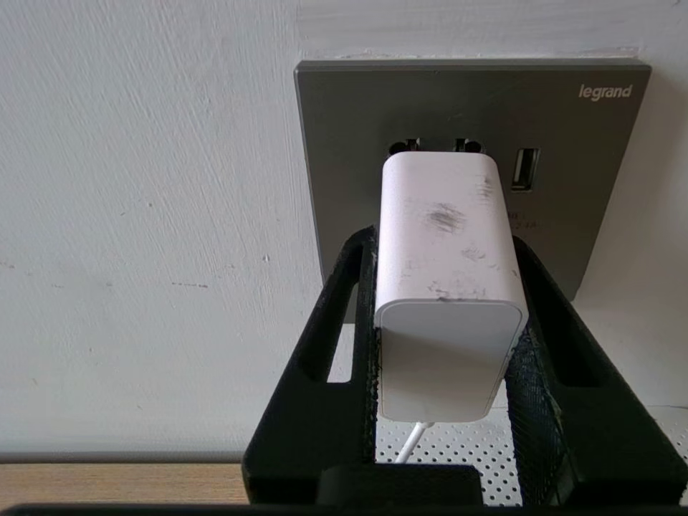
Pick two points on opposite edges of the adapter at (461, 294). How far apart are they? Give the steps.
True span ≈ 3.0 cm
Edges: (375, 294), (524, 294)
Span in pixels = 524 − 375 = 149 px
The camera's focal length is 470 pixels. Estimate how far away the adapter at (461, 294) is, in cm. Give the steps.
Distance from the camera = focal length × true span ÷ span in pixels = 470 × 3.0 ÷ 149 = 9.5 cm
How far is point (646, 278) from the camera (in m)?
0.172
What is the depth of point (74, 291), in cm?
18.8
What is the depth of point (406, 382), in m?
0.114
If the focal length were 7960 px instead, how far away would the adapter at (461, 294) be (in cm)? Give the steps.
Distance from the camera = focal length × true span ÷ span in pixels = 7960 × 3.0 ÷ 149 = 160.3 cm
